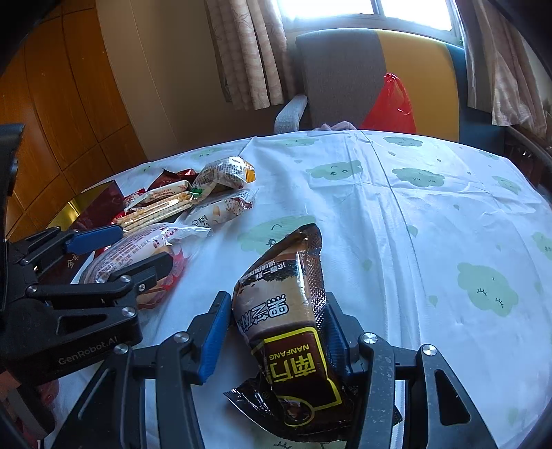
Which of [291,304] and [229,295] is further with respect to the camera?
[229,295]

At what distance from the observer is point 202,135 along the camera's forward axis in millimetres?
1344

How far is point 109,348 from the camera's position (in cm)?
6.5

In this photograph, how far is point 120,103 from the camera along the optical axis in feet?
3.772

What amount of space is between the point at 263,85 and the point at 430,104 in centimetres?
78.8

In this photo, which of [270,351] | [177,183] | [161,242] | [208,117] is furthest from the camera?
[208,117]

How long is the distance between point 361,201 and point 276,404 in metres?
0.177

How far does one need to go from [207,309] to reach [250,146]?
29.6 cm

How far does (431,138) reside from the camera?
27.8 centimetres

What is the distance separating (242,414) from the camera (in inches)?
3.28

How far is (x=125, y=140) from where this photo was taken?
131.8cm

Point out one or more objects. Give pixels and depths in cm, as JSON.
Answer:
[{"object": "brown-black sesame packet", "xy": [286, 311], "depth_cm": 8.9}]

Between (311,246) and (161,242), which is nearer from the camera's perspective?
(311,246)

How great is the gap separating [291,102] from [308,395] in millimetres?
888

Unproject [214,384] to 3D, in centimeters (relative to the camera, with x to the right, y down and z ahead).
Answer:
(-3.4, 8.2, 9.8)

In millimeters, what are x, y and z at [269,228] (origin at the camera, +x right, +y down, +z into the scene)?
(-4, -11, 184)

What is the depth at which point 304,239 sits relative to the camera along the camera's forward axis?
0.384 ft

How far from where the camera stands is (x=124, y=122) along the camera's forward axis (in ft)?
4.108
